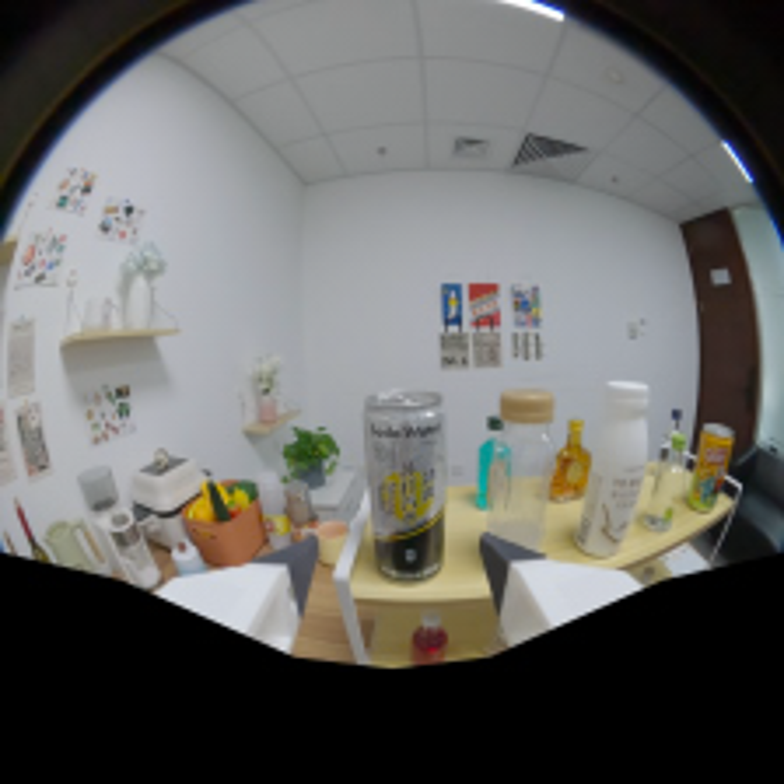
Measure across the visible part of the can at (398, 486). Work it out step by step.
True span ~ 5.1 cm
Opposite edges: (369, 486), (446, 486)
Apparent span = 446 - 369 = 77 px
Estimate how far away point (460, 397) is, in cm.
200.2
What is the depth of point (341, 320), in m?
2.00
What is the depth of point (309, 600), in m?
0.52
